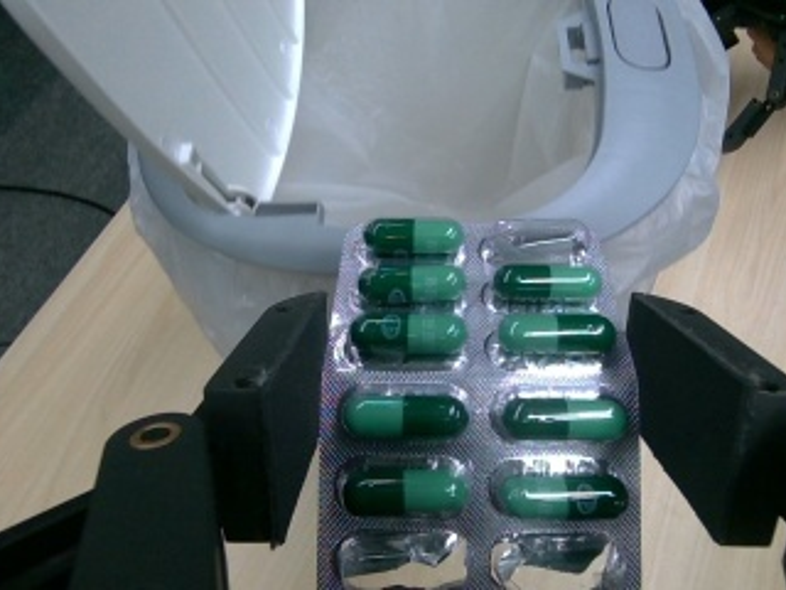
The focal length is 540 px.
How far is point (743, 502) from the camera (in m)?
0.070
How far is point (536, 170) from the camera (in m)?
0.284
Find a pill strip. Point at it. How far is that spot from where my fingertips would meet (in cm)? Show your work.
Where the fingertips would meet: pixel (475, 330), depth ≈ 11.4 cm
Pill strip: pixel (475, 394), depth ≈ 8.5 cm
Forward = object depth - fingertip depth = 8.5 - 11.4 = -2.9 cm
Right of the fingertips ≈ -0.2 cm
Down from the fingertips ≈ 0.8 cm
Distance = √(forward² + right² + down²) = √((-2.9)² + (-0.2)² + 0.8²) = 3.0 cm
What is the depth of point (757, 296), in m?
0.413
